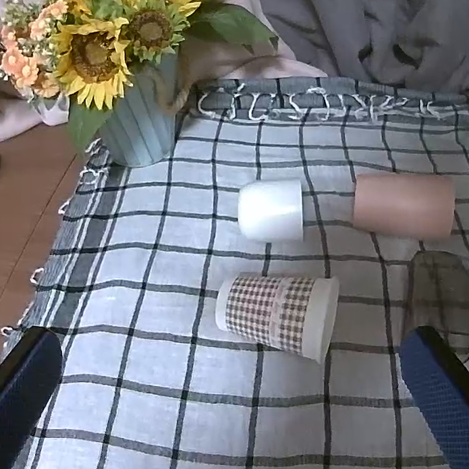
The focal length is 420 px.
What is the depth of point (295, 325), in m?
0.31
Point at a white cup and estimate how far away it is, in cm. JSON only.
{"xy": [270, 206], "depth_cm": 40.7}
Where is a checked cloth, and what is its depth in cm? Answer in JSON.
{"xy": [185, 452], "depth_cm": 28.9}
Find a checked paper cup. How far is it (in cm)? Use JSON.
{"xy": [286, 312], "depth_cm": 31.5}
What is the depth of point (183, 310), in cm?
39.1
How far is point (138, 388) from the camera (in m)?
0.33
